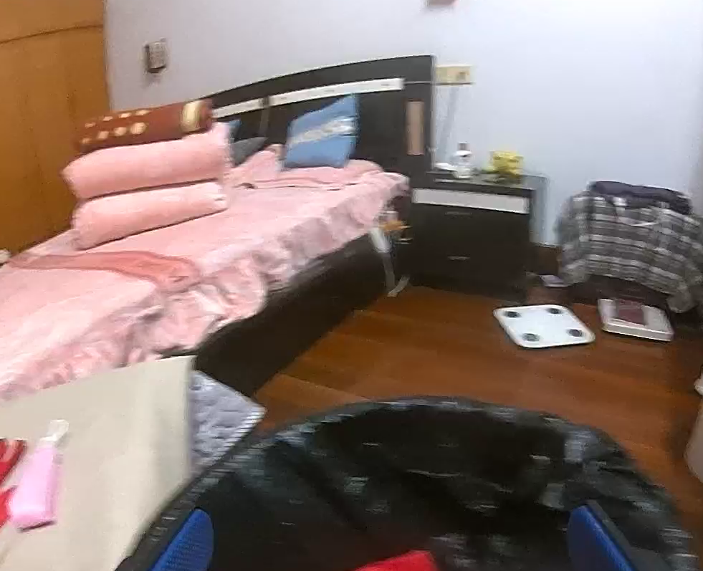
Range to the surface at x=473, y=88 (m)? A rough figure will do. 1.84 m
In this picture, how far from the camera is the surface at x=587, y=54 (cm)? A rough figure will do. 151 cm
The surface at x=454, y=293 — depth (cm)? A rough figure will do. 182 cm
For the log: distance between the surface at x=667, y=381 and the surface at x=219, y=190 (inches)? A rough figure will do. 66 in
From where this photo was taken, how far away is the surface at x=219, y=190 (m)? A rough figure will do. 1.57 m
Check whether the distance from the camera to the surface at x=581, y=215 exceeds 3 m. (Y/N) N
